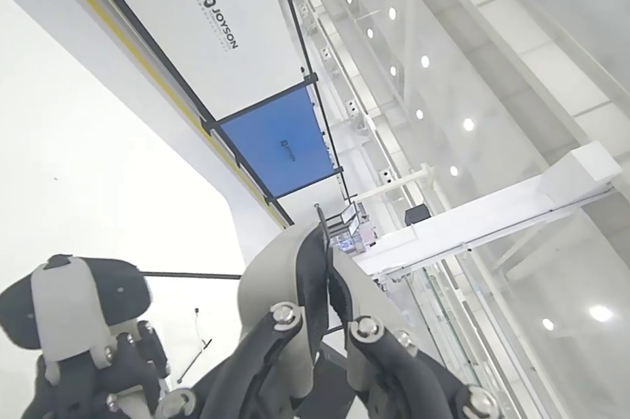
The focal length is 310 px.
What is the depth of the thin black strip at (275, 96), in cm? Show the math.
Actual size ≈ 86.3 cm
Opposite edges: (220, 124), (316, 76)
Apparent size = √((316 - 220)² + (124 - 76)²) = 107 px
Distance = focal length × actual size / apparent size = 310 × 86.3 / 107 = 250.0 cm
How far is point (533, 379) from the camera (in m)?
4.465
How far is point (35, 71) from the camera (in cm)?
33.4
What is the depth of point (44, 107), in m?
0.331
